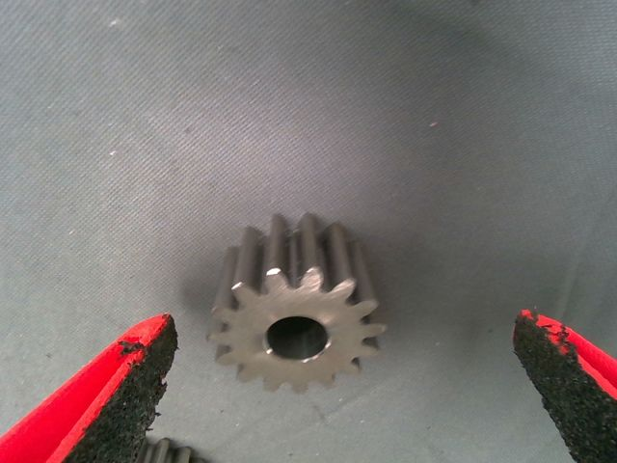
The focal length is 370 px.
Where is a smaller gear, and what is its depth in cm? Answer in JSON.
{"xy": [297, 304], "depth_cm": 8.2}
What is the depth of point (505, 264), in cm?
11.1
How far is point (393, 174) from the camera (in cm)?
9.4
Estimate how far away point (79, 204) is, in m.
0.093
